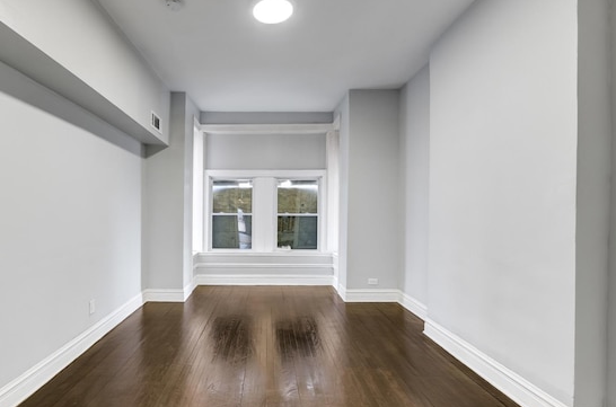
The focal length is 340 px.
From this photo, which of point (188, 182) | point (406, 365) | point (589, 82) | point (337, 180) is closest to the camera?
point (589, 82)

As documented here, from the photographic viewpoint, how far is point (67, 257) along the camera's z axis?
2575 mm

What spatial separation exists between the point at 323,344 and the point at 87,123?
2.86 metres

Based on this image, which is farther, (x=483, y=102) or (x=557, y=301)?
(x=483, y=102)

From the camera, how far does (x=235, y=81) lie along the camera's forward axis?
406 cm

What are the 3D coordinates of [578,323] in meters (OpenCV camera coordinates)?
(1.36, 0.61, 1.81)

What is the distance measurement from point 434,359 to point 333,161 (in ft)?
11.0

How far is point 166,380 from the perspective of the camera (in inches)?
91.1

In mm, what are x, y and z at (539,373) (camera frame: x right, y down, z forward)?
(1324, 978, 2029)

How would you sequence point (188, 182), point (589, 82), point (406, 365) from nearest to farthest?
point (589, 82)
point (406, 365)
point (188, 182)

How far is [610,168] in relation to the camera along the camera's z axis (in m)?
1.83

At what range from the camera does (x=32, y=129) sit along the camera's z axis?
2196 millimetres

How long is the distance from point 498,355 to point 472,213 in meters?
1.00

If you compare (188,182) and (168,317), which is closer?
(168,317)

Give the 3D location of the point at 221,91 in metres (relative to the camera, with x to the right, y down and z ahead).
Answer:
(-1.12, -1.44, 4.39)

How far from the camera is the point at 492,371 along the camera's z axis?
242cm

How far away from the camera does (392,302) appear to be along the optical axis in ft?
14.8

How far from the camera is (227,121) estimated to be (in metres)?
5.32

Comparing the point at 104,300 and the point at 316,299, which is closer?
the point at 104,300

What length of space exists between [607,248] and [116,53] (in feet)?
11.7

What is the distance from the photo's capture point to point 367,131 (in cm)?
453

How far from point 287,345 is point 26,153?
2443mm

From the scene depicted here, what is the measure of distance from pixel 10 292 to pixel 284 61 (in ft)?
9.81
